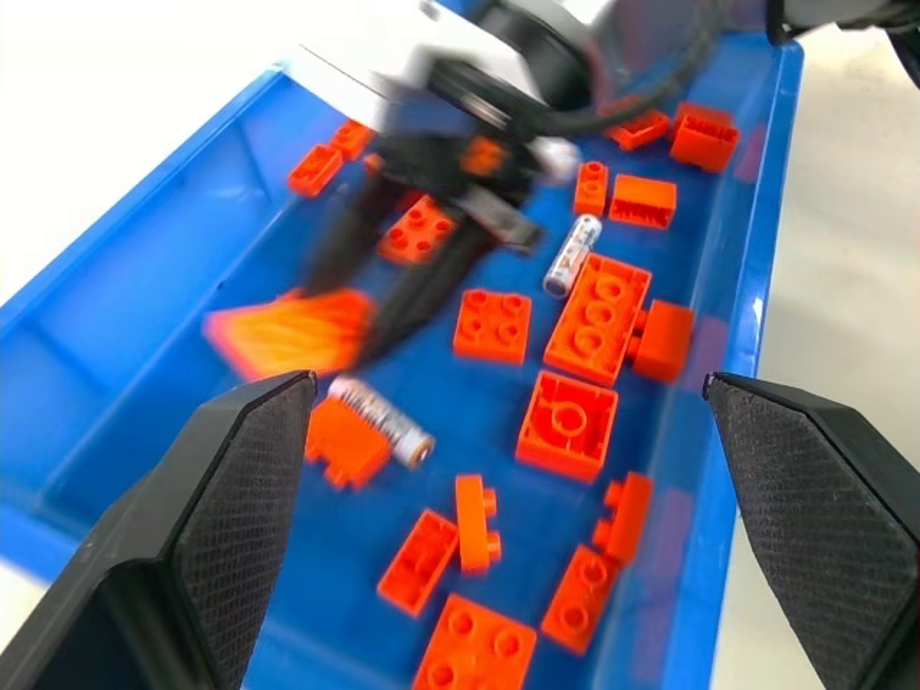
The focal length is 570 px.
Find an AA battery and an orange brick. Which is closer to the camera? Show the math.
AA battery: at (413, 444), depth: about 20.4 cm
Orange brick: at (480, 650), depth: about 16.7 cm
Depths: 16.7 < 20.4
Answer: orange brick
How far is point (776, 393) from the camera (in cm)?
8.3
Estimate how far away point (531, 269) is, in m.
0.261
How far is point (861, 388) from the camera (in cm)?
23.3
